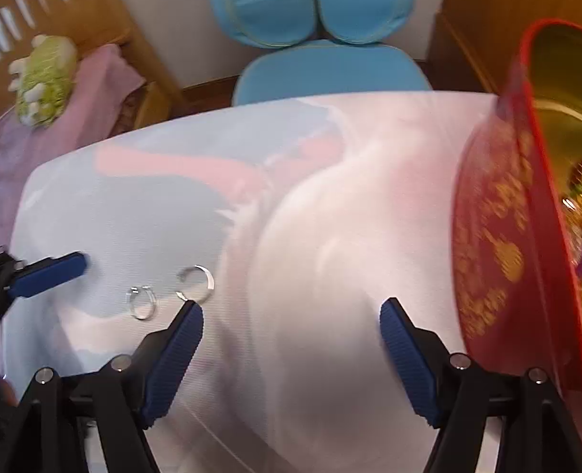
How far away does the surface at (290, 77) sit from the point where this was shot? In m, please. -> By my estimate, the surface at (290, 77) is 0.587 metres from the camera.
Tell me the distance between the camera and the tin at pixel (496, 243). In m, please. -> The tin at pixel (496, 243) appears at a camera distance of 0.090 metres.
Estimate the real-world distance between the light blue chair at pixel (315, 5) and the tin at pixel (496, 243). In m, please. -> The estimated distance from the tin at pixel (496, 243) to the light blue chair at pixel (315, 5) is 0.672 metres.
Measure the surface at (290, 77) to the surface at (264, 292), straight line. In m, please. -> As the crow flies, the surface at (290, 77) to the surface at (264, 292) is 0.583 metres.
